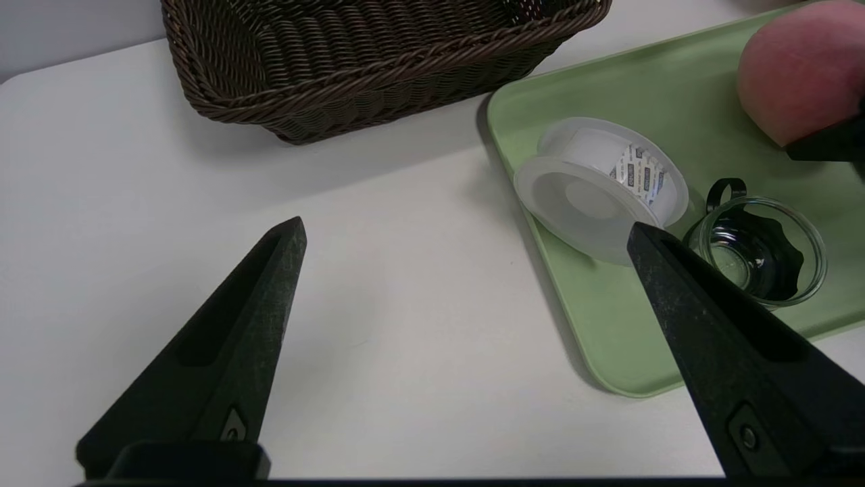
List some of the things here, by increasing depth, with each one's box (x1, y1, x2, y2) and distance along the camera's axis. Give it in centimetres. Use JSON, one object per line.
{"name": "pink round object", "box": [738, 0, 865, 146], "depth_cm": 29.4}
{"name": "clear glass cup", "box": [688, 180, 828, 309], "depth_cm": 31.0}
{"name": "green tray", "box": [488, 8, 865, 397], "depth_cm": 38.0}
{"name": "brown wicker basket", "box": [162, 0, 612, 144], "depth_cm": 38.8}

